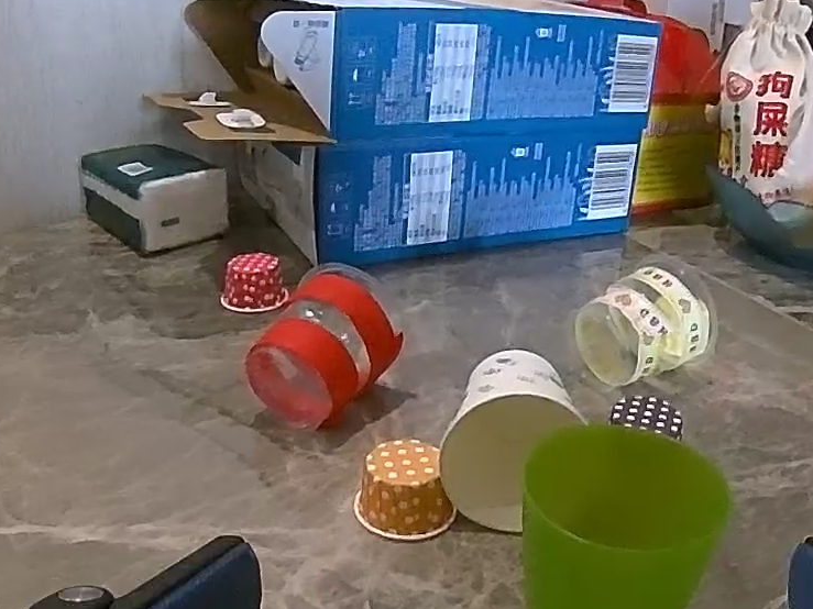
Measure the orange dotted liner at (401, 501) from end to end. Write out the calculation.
Real size: about 4.7 cm
Opposite edges: (386, 441), (411, 541)
Size in pixels = sqrt((411 - 386)^2 + (541 - 441)^2) = 103 px
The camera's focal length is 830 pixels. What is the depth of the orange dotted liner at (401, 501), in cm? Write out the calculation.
Depth = focal length * real size / size in pixels = 830 * 4.7 / 103 = 37.9 cm
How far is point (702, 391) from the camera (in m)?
0.506
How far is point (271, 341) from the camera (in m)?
0.409
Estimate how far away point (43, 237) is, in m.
0.649
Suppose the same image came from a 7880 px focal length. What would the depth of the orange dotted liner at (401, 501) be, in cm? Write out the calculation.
Depth = focal length * real size / size in pixels = 7880 * 4.7 / 103 = 359.6 cm
